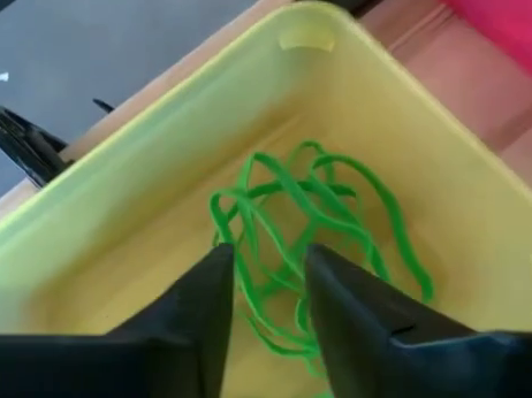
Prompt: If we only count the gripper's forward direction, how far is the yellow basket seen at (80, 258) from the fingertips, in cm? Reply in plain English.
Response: The yellow basket seen at (80, 258) is 5.5 centimeters ahead.

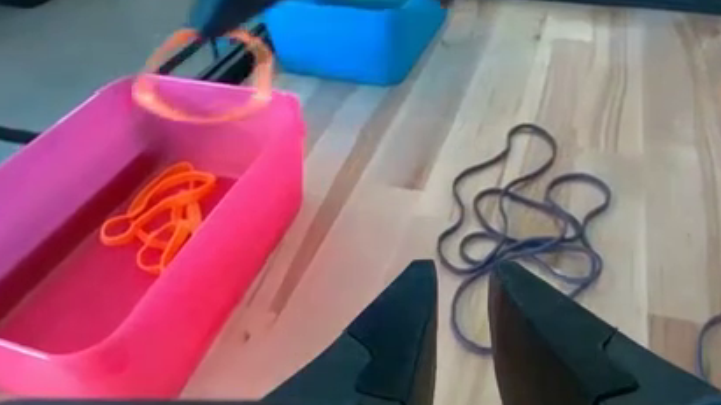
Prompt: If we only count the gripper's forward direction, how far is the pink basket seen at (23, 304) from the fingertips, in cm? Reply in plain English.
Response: The pink basket seen at (23, 304) is 15.7 centimeters ahead.

